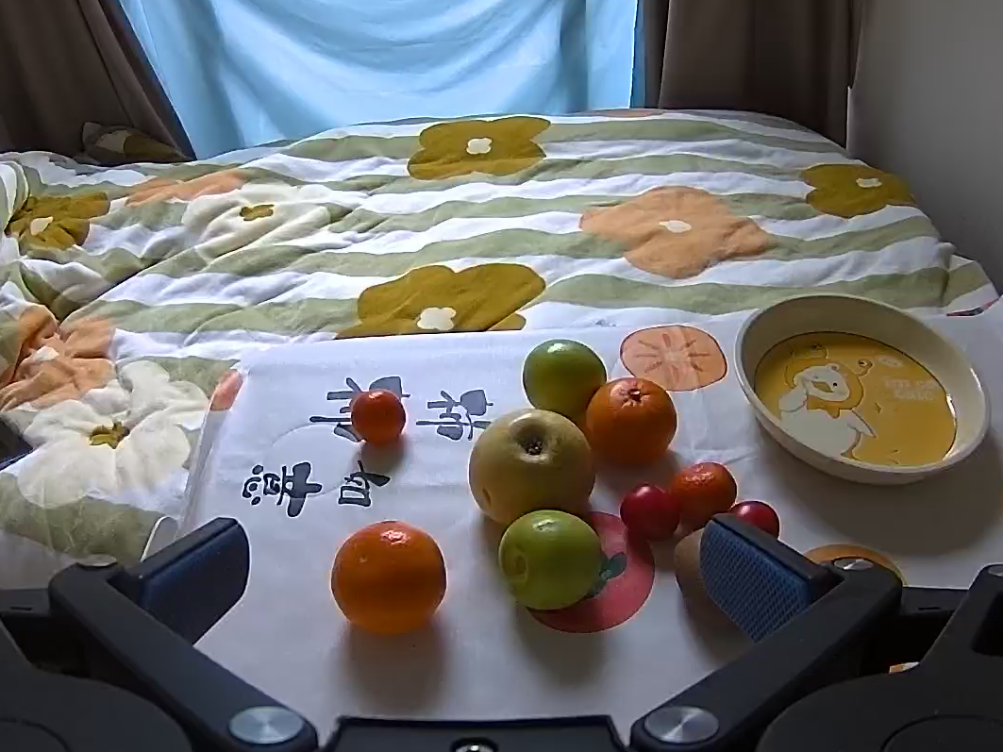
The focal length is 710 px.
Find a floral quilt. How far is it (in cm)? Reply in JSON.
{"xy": [90, 303], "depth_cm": 105.2}
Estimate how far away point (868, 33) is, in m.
1.31
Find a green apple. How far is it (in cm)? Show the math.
Position in the image: (551, 550)
Opposite edges: (530, 513), (573, 603)
Span in the image = √((573 − 530)² + (603 − 513)²) = 100 px
True span ≈ 5.4 cm
Depth = focal length × true span ÷ span in the image = 710 × 5.4 ÷ 100 = 38.3 cm
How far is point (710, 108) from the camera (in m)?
1.57
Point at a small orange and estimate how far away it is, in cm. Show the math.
Position in the image: (389, 567)
Opposite edges: (331, 577), (445, 577)
Span in the image = 445 − 331 = 114 px
True span ≈ 6.0 cm
Depth = focal length × true span ÷ span in the image = 710 × 6.0 ÷ 114 = 37.4 cm
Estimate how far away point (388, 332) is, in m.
0.92
